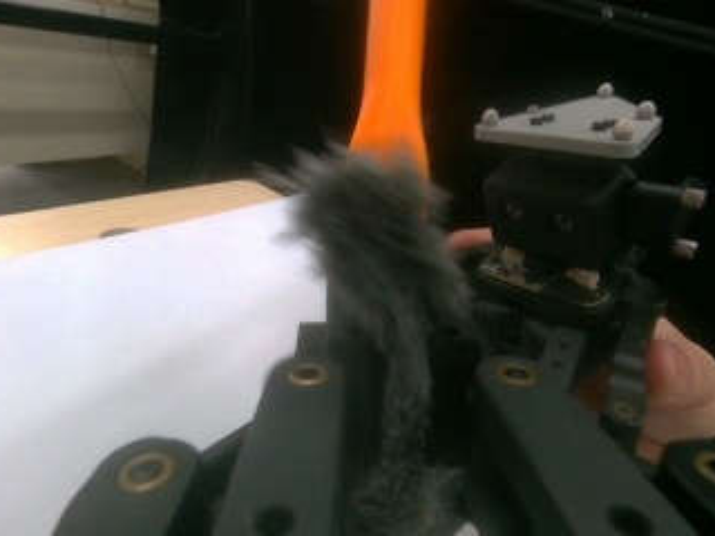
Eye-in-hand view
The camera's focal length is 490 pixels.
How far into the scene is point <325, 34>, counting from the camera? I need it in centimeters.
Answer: 114.2 centimeters
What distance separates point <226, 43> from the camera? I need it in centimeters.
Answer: 127.2 centimeters
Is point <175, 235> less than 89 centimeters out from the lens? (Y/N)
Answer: Y
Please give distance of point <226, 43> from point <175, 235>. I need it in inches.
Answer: 40.1 inches
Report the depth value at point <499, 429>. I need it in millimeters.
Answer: 66 millimeters
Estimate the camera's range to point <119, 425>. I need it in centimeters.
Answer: 25.6 centimeters
